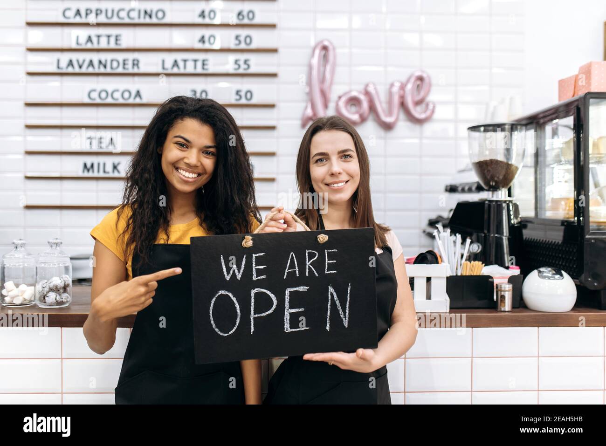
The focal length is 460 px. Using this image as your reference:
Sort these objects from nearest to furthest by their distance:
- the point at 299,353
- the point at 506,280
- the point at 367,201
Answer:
the point at 299,353 → the point at 367,201 → the point at 506,280

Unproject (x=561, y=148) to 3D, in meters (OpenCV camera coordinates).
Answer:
(1.09, -0.31, 1.95)

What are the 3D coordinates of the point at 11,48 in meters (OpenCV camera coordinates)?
(-1.93, -1.15, 3.07)

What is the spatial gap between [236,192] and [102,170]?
2.08 m

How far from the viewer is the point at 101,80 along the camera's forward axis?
308cm

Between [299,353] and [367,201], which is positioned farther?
[367,201]

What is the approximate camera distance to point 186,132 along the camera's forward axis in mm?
1301

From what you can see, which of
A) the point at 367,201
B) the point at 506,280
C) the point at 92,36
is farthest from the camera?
the point at 92,36

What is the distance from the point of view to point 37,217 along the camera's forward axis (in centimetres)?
311

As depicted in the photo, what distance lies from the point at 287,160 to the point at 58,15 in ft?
5.83

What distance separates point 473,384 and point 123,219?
1.29 metres

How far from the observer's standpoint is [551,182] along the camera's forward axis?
207cm

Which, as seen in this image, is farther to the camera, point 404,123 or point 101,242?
point 404,123

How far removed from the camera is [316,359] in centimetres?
118

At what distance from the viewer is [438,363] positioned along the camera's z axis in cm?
163

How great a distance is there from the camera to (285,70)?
3.12 meters

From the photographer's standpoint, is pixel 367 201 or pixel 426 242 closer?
pixel 367 201

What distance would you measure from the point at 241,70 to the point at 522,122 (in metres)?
1.78

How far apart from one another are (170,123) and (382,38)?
2248 millimetres

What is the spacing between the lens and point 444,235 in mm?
1825

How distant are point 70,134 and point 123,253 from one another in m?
2.17

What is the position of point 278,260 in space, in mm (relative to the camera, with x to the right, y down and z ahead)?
(-63, 97, 1187)

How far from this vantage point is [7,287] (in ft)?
5.35
